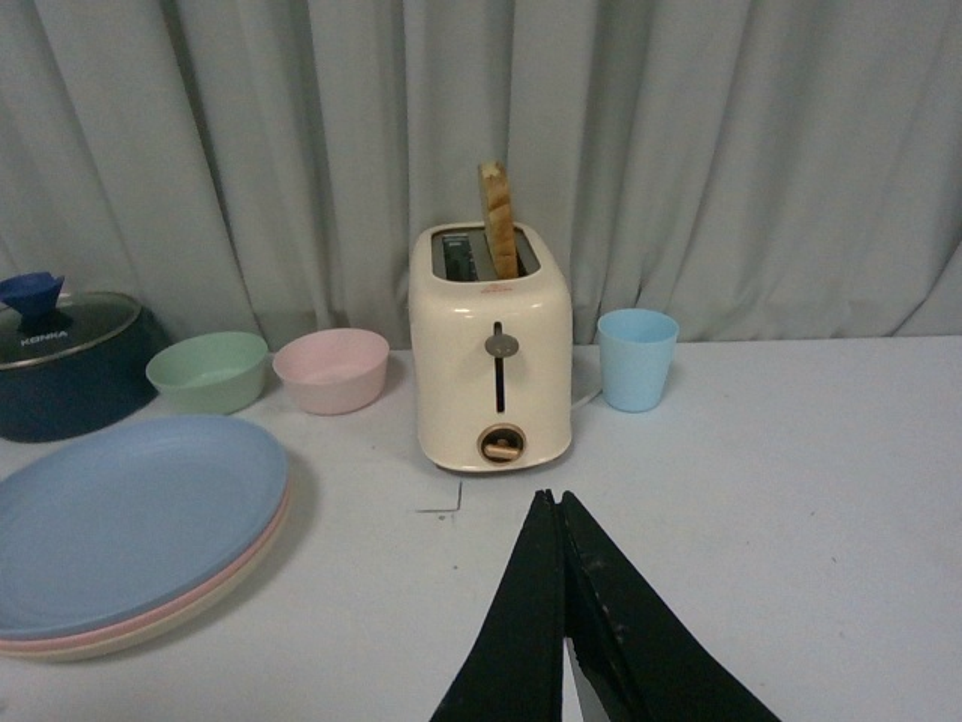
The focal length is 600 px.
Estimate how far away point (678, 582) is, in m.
0.408
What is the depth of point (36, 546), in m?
0.435
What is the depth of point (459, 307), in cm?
43.8
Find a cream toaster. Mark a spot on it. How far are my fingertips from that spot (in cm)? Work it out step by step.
Where the fingertips would meet: at (528, 502), depth ≈ 10.0 cm
Cream toaster: at (489, 337), depth ≈ 42.8 cm
Ahead = object depth - fingertip depth = 42.8 - 10.0 = 32.8 cm
Right of the fingertips ≈ -0.2 cm
Down from the fingertips ≈ -4.4 cm
Straight-line distance = sqrt(ahead^2 + right^2 + down^2) = sqrt(32.8^2 + (-0.2)^2 + (-4.4)^2) = 33.1 cm
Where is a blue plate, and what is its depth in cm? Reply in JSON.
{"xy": [131, 515], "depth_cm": 46.7}
